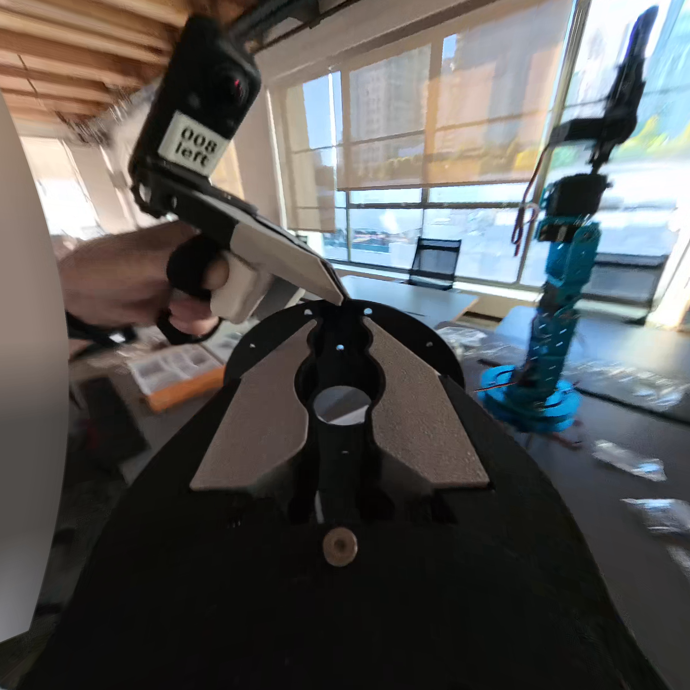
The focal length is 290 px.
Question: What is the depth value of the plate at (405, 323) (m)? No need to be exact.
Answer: Its depth is about 0.16 m.

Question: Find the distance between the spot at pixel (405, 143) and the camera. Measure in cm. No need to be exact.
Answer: It's roughly 344 cm from the lens.

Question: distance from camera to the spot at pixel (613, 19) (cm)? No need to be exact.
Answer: Around 220 cm.

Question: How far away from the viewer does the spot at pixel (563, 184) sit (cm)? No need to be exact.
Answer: 30 cm, roughly.

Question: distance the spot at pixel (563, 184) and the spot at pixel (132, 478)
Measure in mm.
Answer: Close to 1094 mm.

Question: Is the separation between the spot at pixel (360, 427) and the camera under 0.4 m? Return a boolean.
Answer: True

